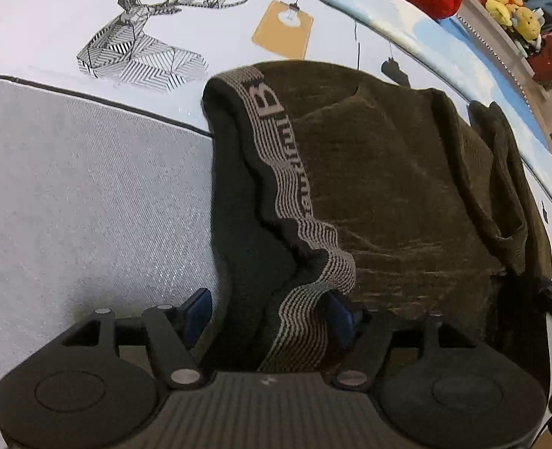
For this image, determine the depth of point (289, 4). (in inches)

It's about 11.2 in away.

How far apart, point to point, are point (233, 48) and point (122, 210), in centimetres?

Looks like 17.8 cm.

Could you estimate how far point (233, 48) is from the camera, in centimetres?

22.6 cm or so.

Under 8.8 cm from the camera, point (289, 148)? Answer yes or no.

no

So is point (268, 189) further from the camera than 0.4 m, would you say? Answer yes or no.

no

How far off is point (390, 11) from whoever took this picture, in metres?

About 0.403 m from the camera.

